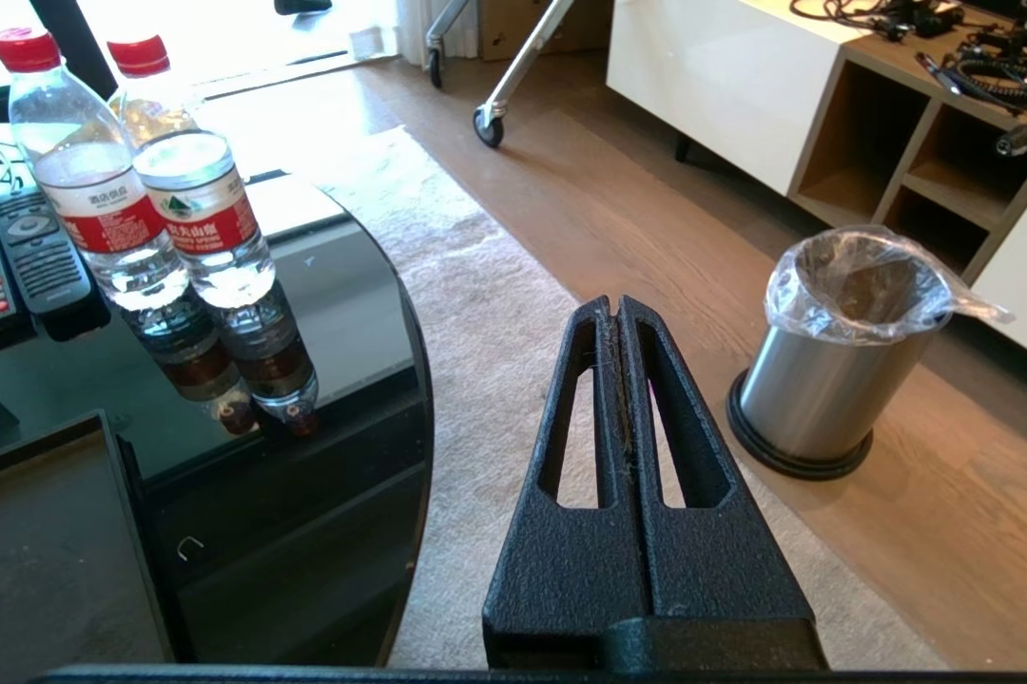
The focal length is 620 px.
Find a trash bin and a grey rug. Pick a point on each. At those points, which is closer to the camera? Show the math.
Trash bin: at (866, 295), depth ~ 88.1 cm
Grey rug: at (494, 305), depth ~ 118.0 cm
Compare the depths: 88.1 < 118.0
Closer to the camera: trash bin
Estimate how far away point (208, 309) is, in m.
0.51
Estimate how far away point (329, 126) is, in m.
1.60
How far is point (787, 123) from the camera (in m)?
1.21
